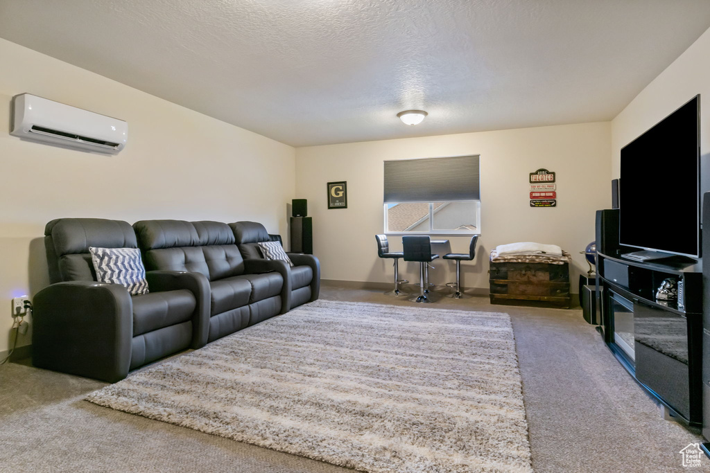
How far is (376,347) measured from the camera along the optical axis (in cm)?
301

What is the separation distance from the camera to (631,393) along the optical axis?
2178 millimetres

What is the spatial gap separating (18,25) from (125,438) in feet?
9.11

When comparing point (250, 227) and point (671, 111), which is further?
point (250, 227)

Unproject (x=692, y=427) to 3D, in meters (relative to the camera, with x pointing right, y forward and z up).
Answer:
(1.63, 1.82, -0.92)

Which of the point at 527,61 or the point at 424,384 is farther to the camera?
the point at 527,61

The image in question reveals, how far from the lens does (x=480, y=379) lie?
238 centimetres

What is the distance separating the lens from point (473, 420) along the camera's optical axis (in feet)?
6.11

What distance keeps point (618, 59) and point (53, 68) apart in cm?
461

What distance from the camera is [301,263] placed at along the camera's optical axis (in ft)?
15.7

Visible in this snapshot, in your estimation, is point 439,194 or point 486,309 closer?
point 486,309

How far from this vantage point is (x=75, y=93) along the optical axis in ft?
10.6

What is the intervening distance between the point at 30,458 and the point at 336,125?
446 centimetres

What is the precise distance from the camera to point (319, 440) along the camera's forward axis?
168 cm

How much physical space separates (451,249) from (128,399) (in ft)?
14.9

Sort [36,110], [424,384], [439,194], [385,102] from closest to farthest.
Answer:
[424,384], [36,110], [385,102], [439,194]

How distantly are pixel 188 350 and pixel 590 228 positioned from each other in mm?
5009

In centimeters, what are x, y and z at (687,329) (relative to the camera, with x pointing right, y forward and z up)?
(156, 176, -43)

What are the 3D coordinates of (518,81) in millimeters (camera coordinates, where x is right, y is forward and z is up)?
(1540, 3557, 1464)

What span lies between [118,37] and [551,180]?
5073mm

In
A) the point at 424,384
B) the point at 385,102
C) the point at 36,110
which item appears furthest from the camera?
the point at 385,102

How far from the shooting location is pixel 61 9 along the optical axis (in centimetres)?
235

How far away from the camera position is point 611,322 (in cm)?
292
